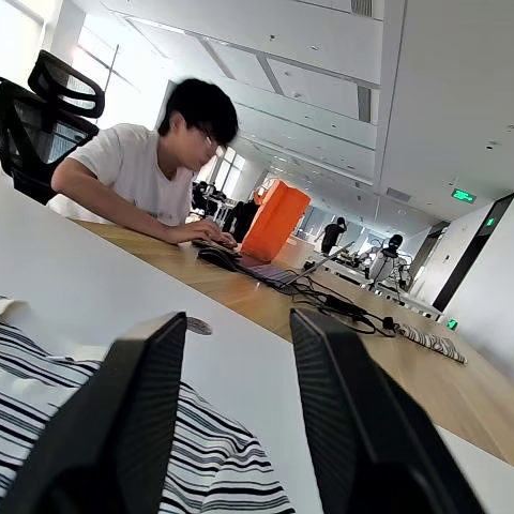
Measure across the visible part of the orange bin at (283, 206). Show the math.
Physical span: about 12.5 cm
Edges: (257, 214), (291, 231)
Span in the image = sqrt((291 - 257)^2 + (231 - 214)^2) = 38 px
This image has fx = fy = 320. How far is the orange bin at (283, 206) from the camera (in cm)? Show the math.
Depth = focal length * physical span / span in the image = 320 * 12.5 / 38 = 105.3 cm
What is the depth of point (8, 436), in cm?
16.8
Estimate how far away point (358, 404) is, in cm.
6.1
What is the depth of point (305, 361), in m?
0.09
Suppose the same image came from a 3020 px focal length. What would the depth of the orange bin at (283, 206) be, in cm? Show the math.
Depth = focal length * physical span / span in the image = 3020 * 12.5 / 38 = 993.4 cm
